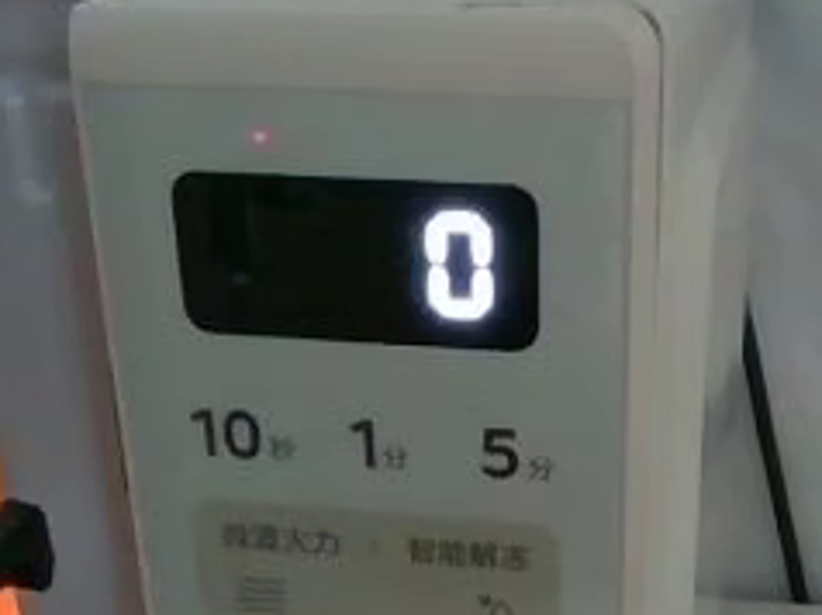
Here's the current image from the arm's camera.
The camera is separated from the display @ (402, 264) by 19 centimeters.
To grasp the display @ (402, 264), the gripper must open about 2 centimeters.
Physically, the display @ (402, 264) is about 5 centimeters in length.
